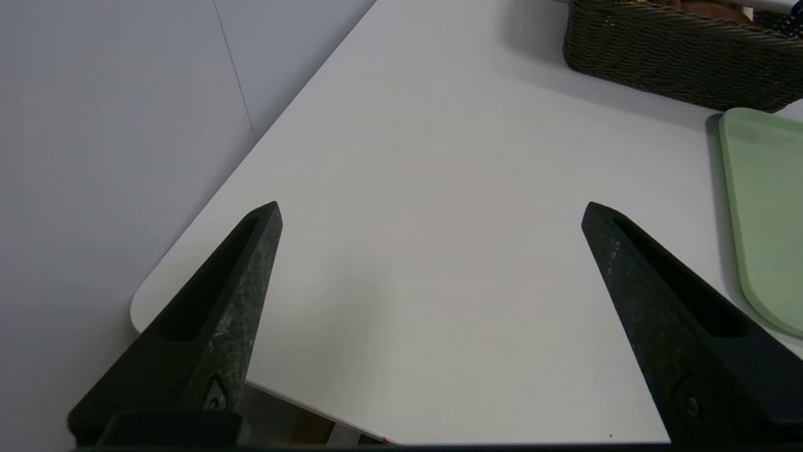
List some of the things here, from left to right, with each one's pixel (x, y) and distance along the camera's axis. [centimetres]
- brown wicker basket: [722, 64], 39.9 cm
- green plastic tray: [763, 152], 41.1 cm

